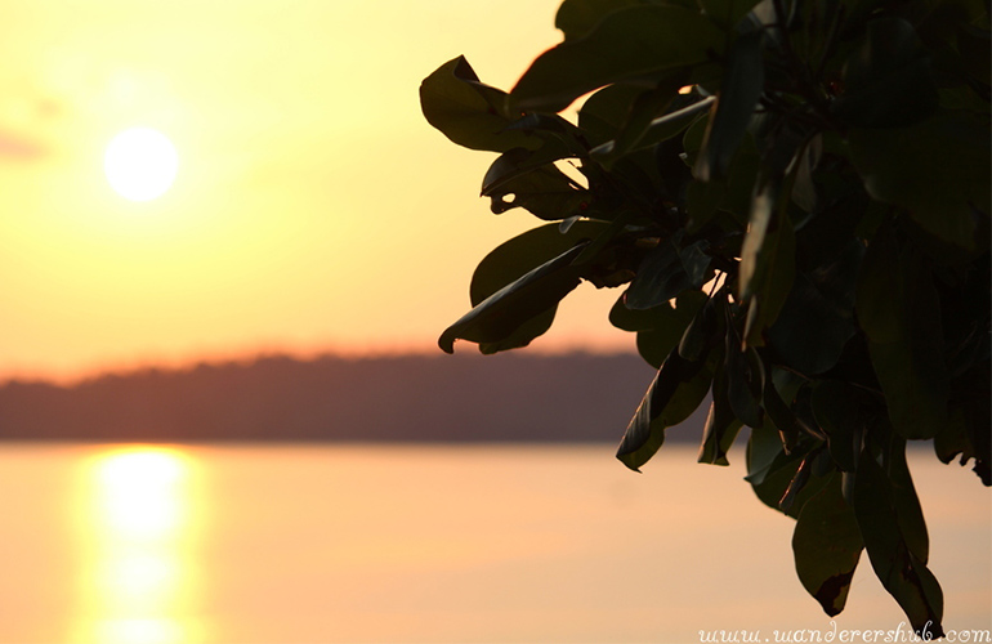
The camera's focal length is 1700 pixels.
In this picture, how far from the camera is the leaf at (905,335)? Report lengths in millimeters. Approximately 1016mm.
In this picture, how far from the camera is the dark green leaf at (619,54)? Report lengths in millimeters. Approximately 919mm.
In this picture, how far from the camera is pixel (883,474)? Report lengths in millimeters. Approximately 1141mm.
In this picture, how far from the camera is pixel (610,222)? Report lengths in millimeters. Approximately 1157mm.
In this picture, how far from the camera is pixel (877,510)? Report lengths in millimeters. Approximately 1146mm.
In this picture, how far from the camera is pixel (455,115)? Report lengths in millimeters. Approximately 1198mm.
